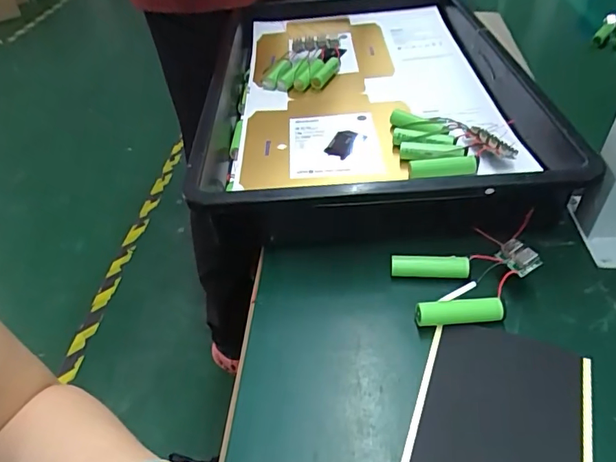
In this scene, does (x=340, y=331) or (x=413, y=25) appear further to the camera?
(x=413, y=25)

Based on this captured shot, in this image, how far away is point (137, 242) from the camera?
1683mm

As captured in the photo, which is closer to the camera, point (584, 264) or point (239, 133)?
point (584, 264)

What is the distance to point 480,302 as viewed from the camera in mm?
375

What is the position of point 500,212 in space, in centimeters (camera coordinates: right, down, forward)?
(16.7, -1.6, 41.5)

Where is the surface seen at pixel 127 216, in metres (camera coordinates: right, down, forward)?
(-0.697, -0.054, 1.842)

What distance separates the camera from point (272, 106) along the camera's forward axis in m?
0.619

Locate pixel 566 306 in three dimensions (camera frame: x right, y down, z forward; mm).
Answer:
(206, 60, 381)

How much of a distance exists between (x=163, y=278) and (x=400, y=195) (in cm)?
129.7

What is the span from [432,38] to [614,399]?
54.3 centimetres

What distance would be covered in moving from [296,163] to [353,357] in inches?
9.38

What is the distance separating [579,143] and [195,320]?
1210 millimetres

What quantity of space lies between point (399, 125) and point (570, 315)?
0.273 m

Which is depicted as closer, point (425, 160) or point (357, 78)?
point (425, 160)

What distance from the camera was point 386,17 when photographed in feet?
2.570

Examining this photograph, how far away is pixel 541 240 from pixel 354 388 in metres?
0.229

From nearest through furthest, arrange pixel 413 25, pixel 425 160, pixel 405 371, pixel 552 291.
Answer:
pixel 405 371
pixel 552 291
pixel 425 160
pixel 413 25

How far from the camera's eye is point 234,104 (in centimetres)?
66.5

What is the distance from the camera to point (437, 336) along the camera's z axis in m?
0.373

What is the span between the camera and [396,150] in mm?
530

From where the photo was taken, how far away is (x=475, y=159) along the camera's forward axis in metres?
0.474

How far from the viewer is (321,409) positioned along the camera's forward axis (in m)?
0.336

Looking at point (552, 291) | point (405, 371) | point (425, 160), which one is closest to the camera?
point (405, 371)
